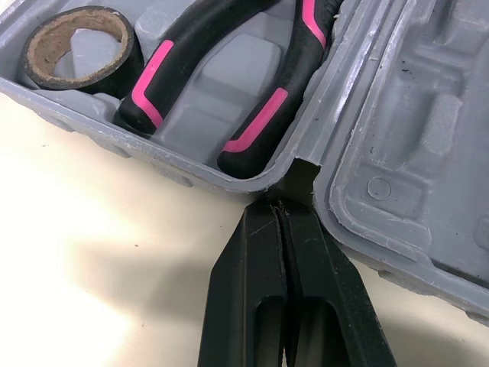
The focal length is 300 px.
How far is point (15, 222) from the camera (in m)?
0.099
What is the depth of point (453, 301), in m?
0.068
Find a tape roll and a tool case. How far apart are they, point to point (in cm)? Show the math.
Tape roll: at (48, 43), depth ~ 10.6 cm
Tool case: at (386, 141), depth ~ 9.1 cm
Offset across the image ~ 11.9 cm
Depth offset = 10.6 - 9.1 = 1.5 cm
Total distance = sqrt(offset across the image**2 + depth offset**2) = sqrt(11.9**2 + 1.5**2) = 12.0 cm
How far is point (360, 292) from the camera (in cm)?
6.0
